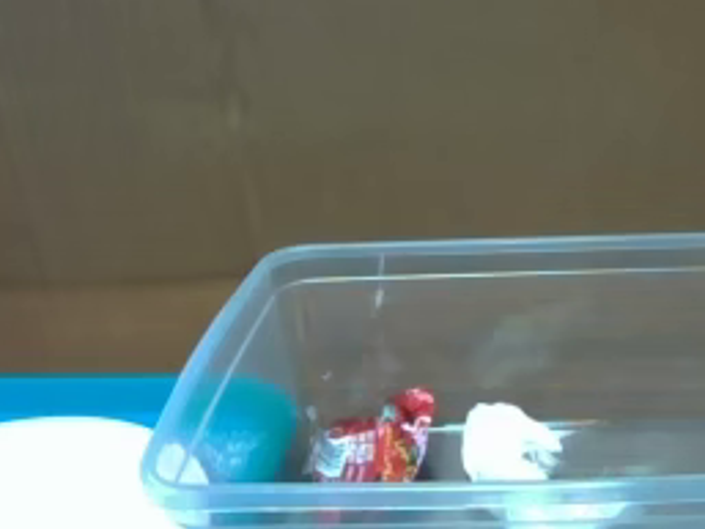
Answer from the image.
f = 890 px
What depth would a depth sensor at the camera report for the point at x=171, y=316 (inches)?
roughly 24.0 inches
Camera-to-point at x=415, y=34 range (inches)?
roughly 22.3 inches
Which object has the greater depth, the point at x=539, y=322 or the point at x=585, y=152?
the point at x=585, y=152
Estimate depth: the point at x=687, y=250. I need it in inches.
roughly 15.5 inches
